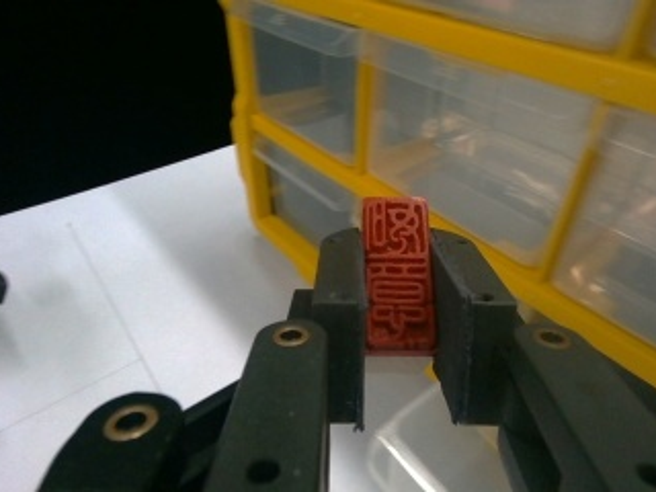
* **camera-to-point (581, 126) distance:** 0.155 m
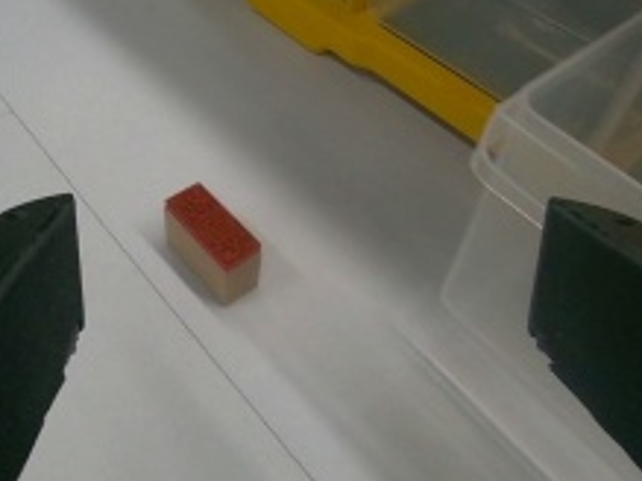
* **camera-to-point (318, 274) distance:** 0.228 m
